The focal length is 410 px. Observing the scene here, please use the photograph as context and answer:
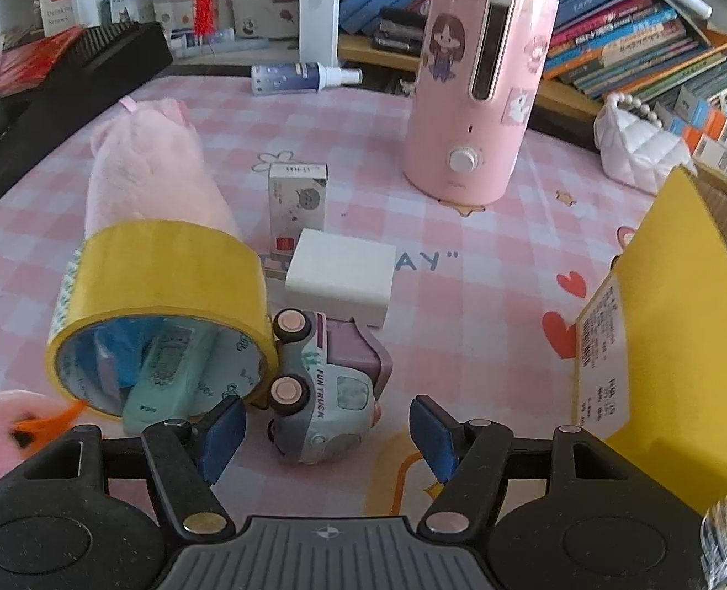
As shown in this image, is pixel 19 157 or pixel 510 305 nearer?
pixel 510 305

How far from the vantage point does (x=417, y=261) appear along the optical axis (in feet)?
0.816

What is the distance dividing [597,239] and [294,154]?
253 mm

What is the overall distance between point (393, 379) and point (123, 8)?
72.0 centimetres

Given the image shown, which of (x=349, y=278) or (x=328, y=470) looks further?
(x=349, y=278)

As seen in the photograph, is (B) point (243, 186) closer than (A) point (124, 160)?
No

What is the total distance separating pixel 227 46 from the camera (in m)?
0.493

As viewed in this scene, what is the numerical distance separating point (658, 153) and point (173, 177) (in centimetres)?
44.8

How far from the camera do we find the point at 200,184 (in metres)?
0.173

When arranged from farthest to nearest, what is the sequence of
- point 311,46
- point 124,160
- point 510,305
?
point 311,46, point 510,305, point 124,160

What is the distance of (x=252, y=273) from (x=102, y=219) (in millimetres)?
81

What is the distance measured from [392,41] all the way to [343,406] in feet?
1.419

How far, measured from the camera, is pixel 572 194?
0.333 meters

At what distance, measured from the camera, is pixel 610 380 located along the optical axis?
0.537ft

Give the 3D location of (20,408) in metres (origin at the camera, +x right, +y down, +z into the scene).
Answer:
(-0.123, 0.041, 0.107)

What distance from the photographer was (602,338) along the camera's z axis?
18.8 cm

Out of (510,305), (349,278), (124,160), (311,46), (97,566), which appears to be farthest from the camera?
(311,46)

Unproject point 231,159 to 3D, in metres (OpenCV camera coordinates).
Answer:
(-0.102, -0.108, 0.303)

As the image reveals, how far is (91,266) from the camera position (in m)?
0.116

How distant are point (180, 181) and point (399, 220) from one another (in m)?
0.150

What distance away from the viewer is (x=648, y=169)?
1.112 ft

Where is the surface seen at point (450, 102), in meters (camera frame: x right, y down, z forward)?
(0.057, -0.121, 0.239)

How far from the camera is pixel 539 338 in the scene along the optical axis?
221mm
